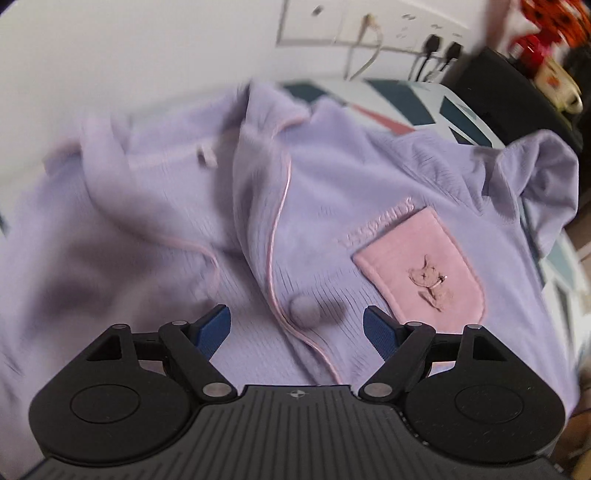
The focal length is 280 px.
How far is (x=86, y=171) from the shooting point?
0.15 meters

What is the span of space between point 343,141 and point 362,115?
0.11 m

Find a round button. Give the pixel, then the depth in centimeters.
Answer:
(304, 308), 17.4 centimeters

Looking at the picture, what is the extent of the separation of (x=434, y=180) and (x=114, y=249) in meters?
0.29

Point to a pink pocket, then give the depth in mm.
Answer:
(421, 266), 206 mm

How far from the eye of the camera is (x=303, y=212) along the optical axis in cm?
21.0

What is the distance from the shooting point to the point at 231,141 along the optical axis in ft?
0.80

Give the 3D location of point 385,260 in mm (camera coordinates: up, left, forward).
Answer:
(-13, -68, 202)

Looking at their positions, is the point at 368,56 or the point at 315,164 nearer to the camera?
the point at 315,164

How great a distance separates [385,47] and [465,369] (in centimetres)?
44.1

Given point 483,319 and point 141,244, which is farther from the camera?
point 483,319

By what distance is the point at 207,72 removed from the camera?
258 millimetres

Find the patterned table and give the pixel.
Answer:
[406,96]

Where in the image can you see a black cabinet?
(509, 96)

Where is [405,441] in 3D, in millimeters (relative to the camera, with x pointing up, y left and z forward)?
(-40, -22, 41)

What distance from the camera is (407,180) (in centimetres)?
24.4

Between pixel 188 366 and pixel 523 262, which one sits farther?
pixel 523 262

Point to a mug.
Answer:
(557, 88)

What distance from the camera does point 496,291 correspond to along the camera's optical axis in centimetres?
21.4

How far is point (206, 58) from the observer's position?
24.2 cm

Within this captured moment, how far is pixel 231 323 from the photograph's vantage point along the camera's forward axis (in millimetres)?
170

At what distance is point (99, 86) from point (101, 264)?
192mm
